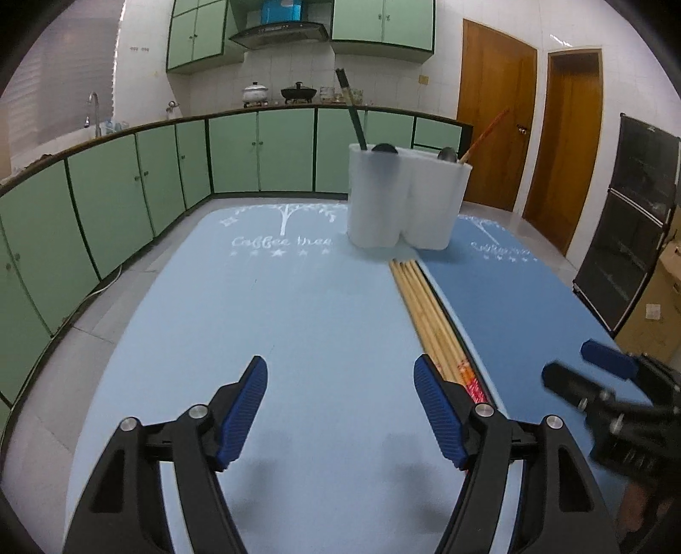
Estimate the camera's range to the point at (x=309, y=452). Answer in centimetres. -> It's roughly 13.1 cm from the lens.
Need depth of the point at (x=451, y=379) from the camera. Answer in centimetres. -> Its depth is about 17.1 cm.
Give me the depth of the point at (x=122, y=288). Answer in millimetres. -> Roughly 1004 mm.
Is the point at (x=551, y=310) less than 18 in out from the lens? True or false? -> True
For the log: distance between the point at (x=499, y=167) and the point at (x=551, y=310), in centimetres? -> They're about 270.2 cm apart.
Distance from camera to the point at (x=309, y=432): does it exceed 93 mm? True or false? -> True
